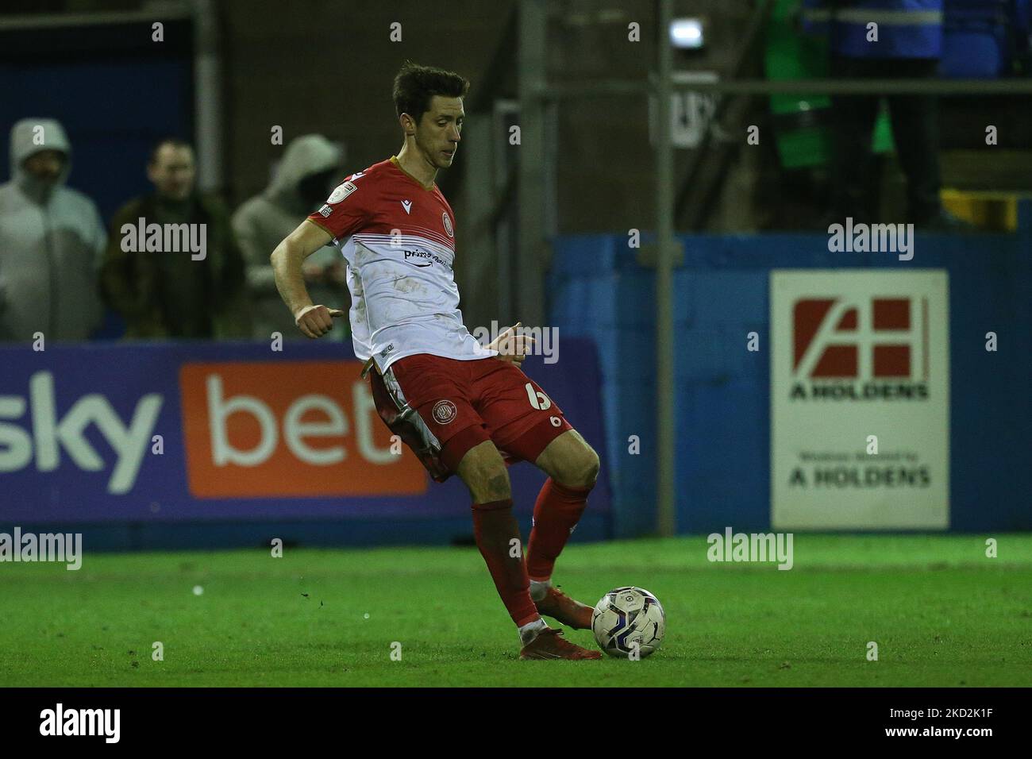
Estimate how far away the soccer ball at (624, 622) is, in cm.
655.9
